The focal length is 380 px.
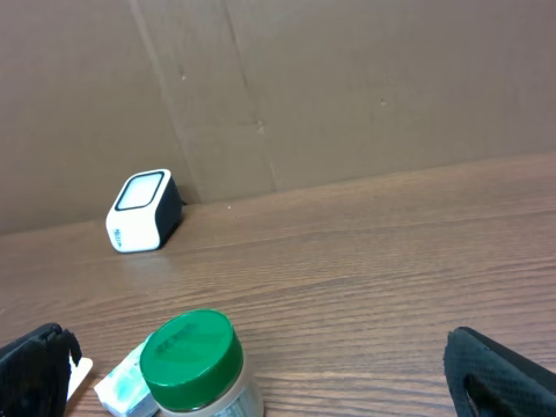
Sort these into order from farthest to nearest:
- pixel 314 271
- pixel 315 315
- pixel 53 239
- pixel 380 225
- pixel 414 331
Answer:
pixel 53 239 → pixel 380 225 → pixel 314 271 → pixel 315 315 → pixel 414 331

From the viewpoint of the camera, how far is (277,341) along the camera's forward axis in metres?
0.351

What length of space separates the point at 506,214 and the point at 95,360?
482 millimetres

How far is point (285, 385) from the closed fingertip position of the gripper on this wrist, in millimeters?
236

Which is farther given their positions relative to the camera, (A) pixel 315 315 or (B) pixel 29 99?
(B) pixel 29 99

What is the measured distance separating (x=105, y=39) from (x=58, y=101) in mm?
160

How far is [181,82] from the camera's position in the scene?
60.7cm

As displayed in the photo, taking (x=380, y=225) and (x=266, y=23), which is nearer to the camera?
(x=380, y=225)

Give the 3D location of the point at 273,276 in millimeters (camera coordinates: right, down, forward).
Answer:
(-5, 79, 442)

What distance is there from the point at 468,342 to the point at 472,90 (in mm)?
541

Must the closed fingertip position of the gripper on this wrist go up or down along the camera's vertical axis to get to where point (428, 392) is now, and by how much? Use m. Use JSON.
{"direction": "down", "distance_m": 0.097}

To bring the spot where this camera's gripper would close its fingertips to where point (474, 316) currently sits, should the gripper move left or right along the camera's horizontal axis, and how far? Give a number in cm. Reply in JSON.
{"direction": "right", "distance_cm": 16.9}

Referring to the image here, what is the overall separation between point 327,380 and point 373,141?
0.397 metres

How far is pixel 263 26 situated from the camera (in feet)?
1.783

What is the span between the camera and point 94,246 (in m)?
0.648

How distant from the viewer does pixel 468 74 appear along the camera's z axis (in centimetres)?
52.5

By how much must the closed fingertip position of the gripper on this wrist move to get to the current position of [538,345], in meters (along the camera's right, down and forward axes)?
(0.196, 0.068, 0.188)

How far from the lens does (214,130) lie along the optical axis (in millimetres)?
636

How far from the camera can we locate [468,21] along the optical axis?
19.48 inches

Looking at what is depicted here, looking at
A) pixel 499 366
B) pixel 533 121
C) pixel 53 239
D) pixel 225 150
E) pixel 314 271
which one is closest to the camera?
pixel 499 366

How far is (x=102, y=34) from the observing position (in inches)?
23.32

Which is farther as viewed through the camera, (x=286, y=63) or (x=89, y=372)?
(x=286, y=63)

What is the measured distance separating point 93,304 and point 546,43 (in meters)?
0.679

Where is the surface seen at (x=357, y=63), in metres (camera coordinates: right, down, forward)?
(0.114, -0.210, 0.545)

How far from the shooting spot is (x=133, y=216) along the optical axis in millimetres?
565

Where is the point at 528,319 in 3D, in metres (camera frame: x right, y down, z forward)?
(0.201, 0.089, 0.306)

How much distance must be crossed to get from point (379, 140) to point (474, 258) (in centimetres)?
26.2
